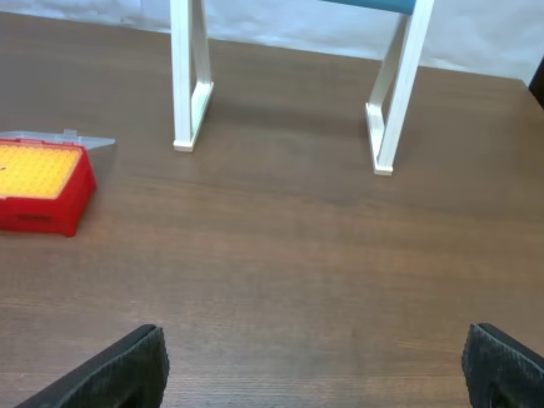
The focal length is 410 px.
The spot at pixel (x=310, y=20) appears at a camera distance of 77 centimetres.
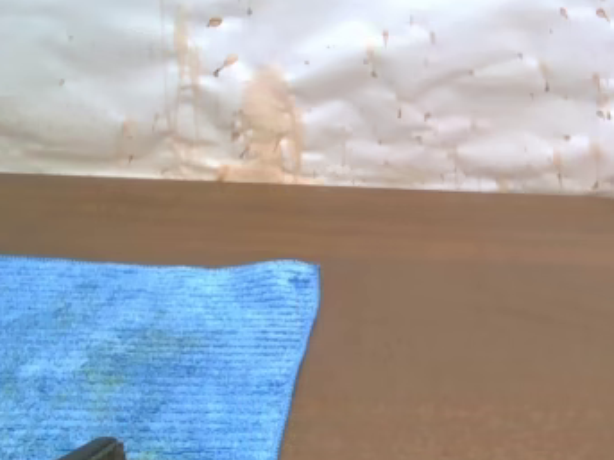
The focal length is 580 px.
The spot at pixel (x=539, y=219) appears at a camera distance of 54 centimetres.
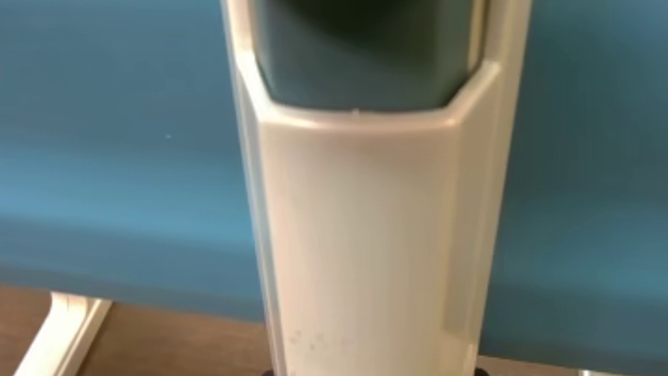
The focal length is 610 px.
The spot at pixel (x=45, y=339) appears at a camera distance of 33 centimetres.
